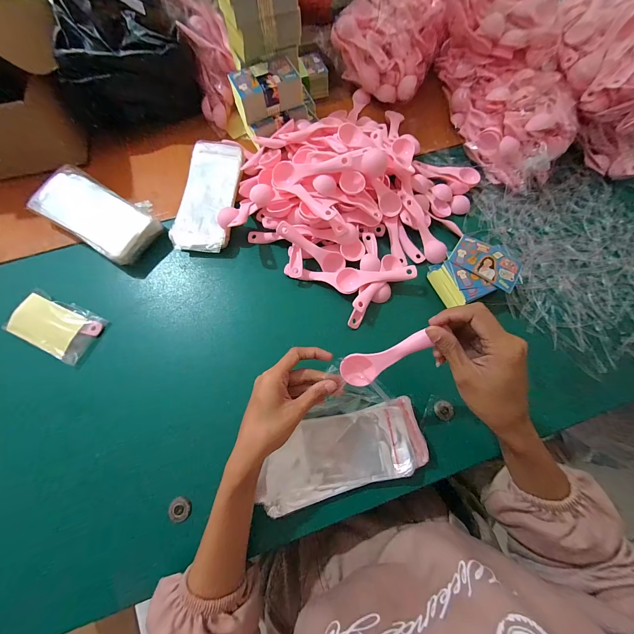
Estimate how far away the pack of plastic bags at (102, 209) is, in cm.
41.4
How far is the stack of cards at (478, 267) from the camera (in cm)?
39.1
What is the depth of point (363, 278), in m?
0.377
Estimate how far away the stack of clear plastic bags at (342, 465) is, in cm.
31.7
